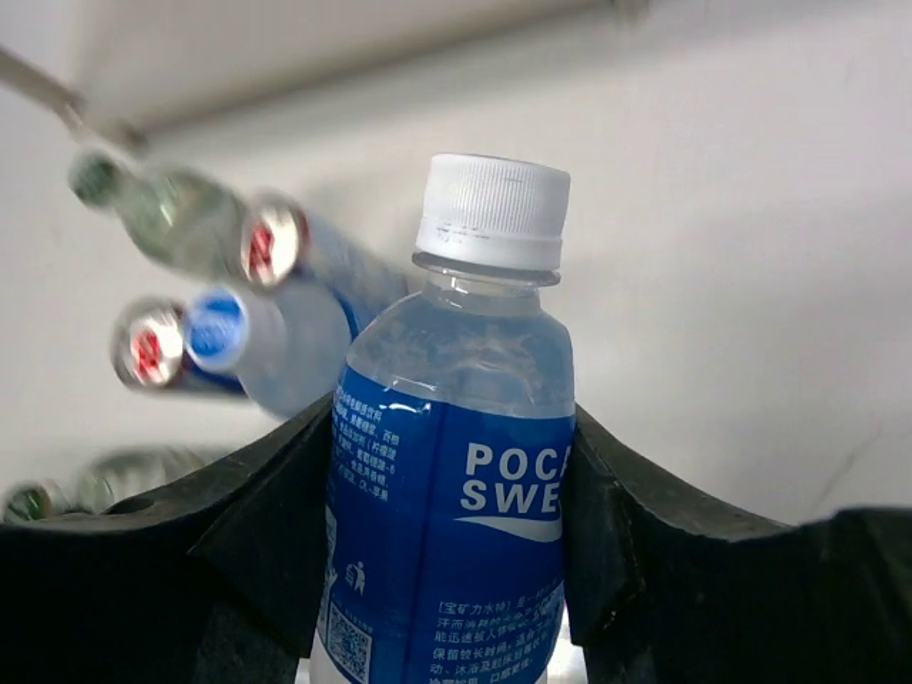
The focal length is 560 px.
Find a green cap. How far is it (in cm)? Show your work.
Pixel: (93, 171)
Edge pixels: (85, 202), (101, 152)
Apparent size = sqrt((101 - 85)**2 + (202 - 152)**2) = 52 px
Actual size ~ 2.8 cm
Distance = focal length * actual size / apparent size = 560 * 2.8 / 52 = 30.2 cm
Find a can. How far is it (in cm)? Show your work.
Pixel: (150, 359)
Edge pixels: (176, 391), (182, 306)
Apparent size = sqrt((182 - 176)**2 + (391 - 306)**2) = 85 px
Actual size ~ 5.0 cm
Distance = focal length * actual size / apparent size = 560 * 5.0 / 85 = 32.9 cm
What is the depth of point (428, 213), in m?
0.120
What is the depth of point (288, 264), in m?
0.286
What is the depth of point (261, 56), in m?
0.406
